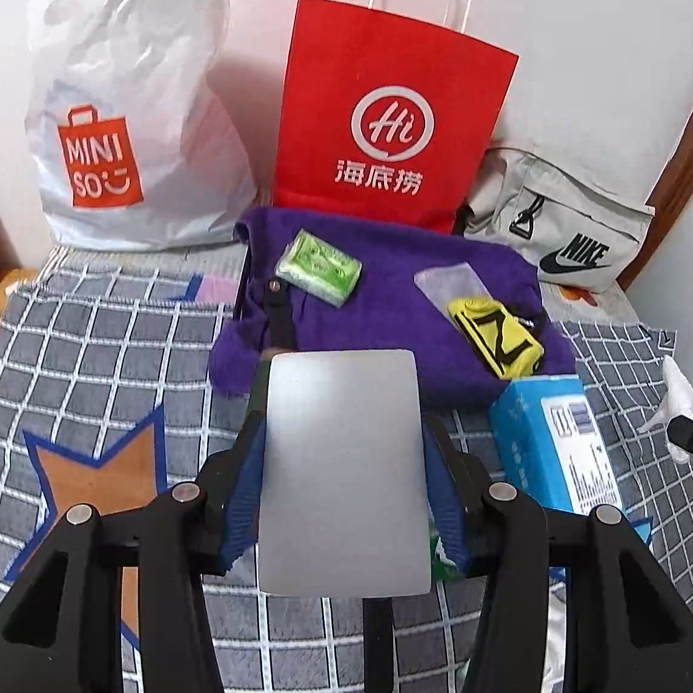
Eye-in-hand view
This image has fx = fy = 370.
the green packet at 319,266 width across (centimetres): 8.0
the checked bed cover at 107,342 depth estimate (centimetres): 29.0
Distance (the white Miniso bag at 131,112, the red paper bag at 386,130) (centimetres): 24.6
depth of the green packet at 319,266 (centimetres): 35.8
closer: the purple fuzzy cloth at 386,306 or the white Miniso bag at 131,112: white Miniso bag
